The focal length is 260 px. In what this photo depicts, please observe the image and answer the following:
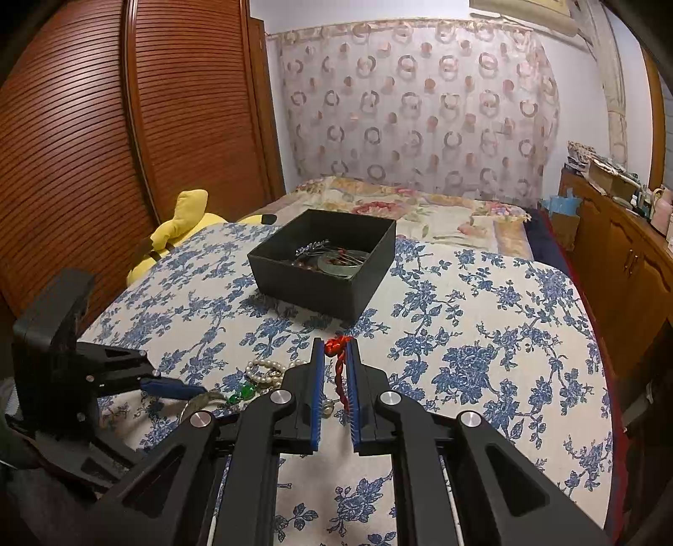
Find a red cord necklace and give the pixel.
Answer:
[338,370]

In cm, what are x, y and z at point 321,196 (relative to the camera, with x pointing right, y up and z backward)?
(-7.0, 46.3, -133.6)

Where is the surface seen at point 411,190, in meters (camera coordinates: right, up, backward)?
(0.429, 0.521, -1.362)

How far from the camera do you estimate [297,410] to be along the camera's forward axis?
76 millimetres

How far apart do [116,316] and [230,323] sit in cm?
23.5

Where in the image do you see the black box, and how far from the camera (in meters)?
(324,261), 0.306 meters

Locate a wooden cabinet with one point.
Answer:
[622,261]

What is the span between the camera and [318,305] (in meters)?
0.264

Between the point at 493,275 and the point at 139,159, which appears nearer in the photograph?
the point at 493,275

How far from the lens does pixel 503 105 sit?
1271 mm

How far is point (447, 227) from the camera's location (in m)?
1.019

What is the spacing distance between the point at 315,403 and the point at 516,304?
0.270 m

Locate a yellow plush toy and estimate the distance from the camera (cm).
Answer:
(176,231), 66.3 cm

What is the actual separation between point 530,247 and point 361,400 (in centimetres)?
112.3

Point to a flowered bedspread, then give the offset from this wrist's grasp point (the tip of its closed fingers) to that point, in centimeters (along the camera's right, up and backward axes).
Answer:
(420, 209), offset (41.3, 39.0, -104.5)

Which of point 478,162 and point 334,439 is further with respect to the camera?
point 478,162

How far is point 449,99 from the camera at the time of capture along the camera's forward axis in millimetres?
1446

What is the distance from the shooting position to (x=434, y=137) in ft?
5.523

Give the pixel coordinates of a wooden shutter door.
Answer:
(105, 125)

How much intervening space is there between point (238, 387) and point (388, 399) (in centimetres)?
17.7

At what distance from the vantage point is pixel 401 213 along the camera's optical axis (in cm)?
115.0

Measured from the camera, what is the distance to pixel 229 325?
272mm

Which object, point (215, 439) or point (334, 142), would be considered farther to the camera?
point (334, 142)
